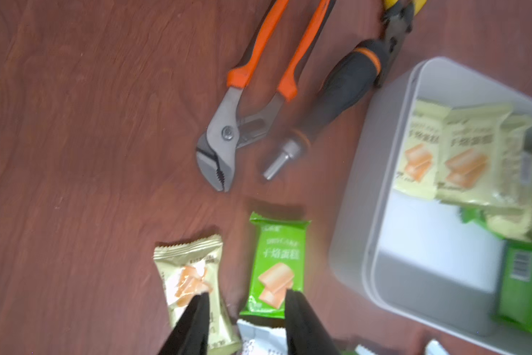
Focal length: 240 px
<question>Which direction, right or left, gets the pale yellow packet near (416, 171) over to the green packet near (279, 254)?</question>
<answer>left</answer>
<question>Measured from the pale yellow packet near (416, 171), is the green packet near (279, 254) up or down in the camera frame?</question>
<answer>down</answer>
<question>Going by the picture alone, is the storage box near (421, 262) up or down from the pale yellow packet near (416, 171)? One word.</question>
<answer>down</answer>
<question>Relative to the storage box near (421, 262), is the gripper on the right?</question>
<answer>no</answer>
